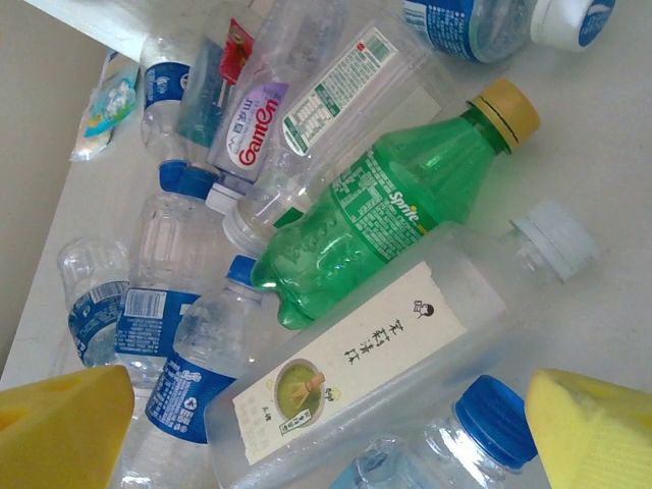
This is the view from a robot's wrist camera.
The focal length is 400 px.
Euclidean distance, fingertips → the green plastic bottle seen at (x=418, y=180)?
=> 11.1 centimeters.
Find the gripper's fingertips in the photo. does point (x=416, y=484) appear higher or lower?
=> Lower.
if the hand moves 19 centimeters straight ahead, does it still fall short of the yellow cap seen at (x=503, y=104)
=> No.
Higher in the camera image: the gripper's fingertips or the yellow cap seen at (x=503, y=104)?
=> The yellow cap seen at (x=503, y=104).
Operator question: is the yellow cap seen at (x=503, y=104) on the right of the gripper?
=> Yes.
